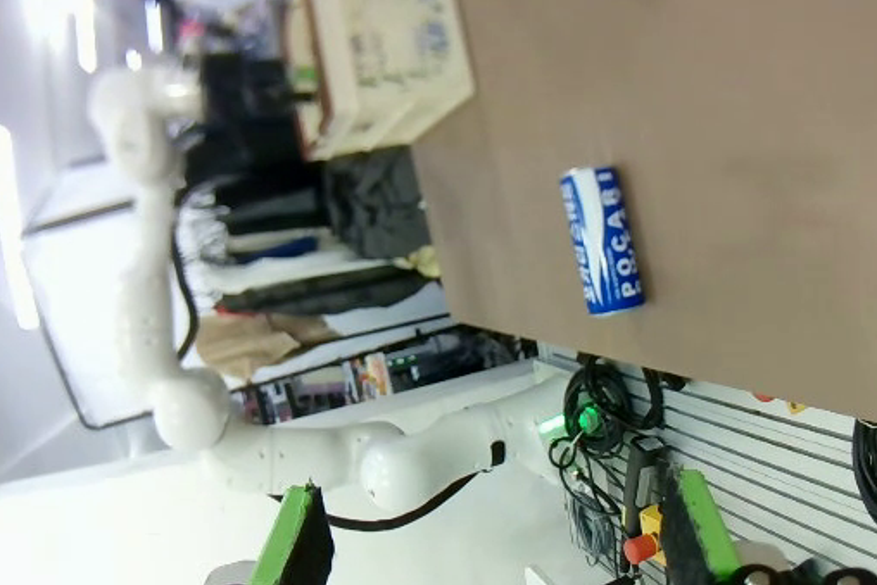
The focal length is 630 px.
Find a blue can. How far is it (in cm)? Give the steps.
Pixel: (603, 237)
Endpoints: (586, 168), (617, 313)
Size in pixels = √((617 − 586)² + (313 − 168)²) = 148 px
True size ≈ 13.1 cm
Distance from the camera = focal length × true size / size in pixels = 630 × 13.1 / 148 = 55.8 cm
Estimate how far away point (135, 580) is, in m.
1.48
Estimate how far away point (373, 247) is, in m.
1.85
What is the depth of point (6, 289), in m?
1.95
